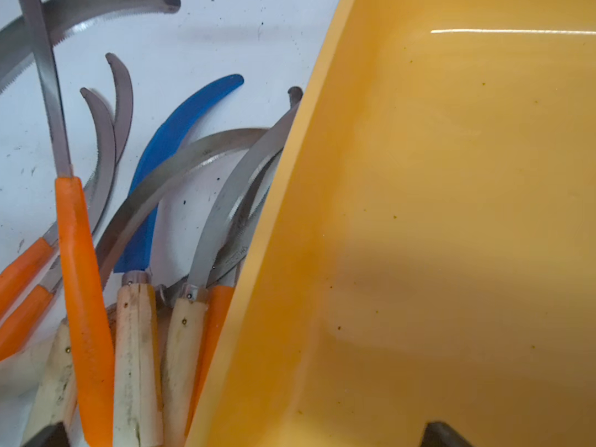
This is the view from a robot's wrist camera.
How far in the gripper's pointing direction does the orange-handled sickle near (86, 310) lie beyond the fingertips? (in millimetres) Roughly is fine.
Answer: 81 millimeters.
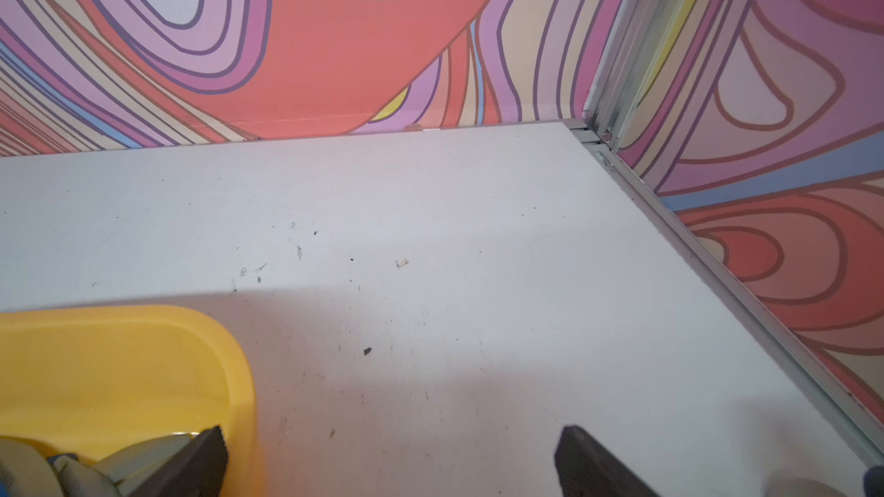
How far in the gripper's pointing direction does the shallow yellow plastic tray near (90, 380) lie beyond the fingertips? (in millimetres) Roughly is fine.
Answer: 50 millimeters.
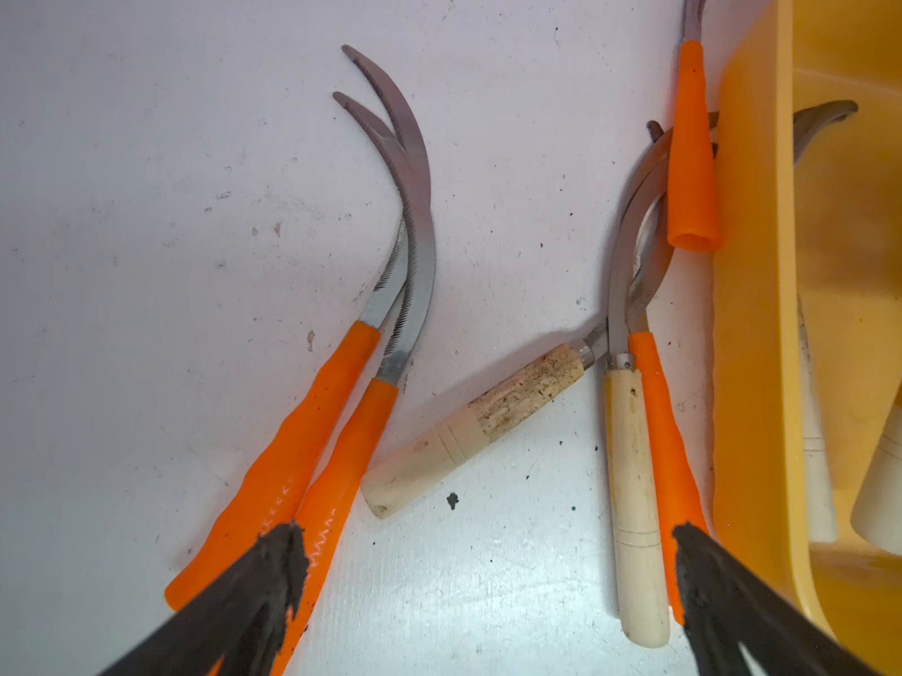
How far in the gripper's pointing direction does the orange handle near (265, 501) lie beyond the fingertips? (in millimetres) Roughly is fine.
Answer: 64 millimeters.
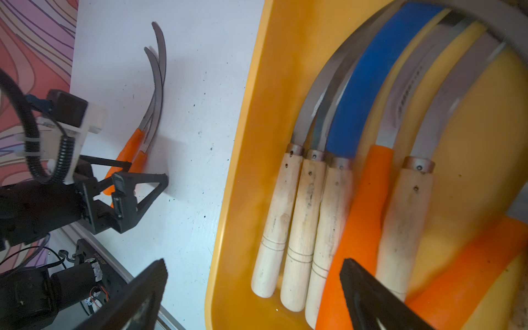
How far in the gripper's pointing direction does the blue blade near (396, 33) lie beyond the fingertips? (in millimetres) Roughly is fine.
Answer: 110 millimeters.
